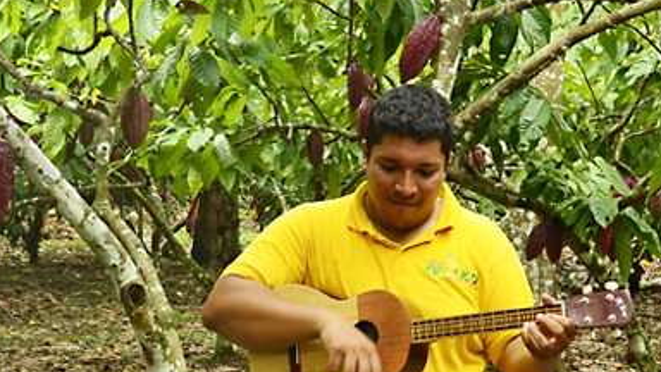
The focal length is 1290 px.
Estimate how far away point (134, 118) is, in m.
4.05
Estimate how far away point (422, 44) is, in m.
3.73
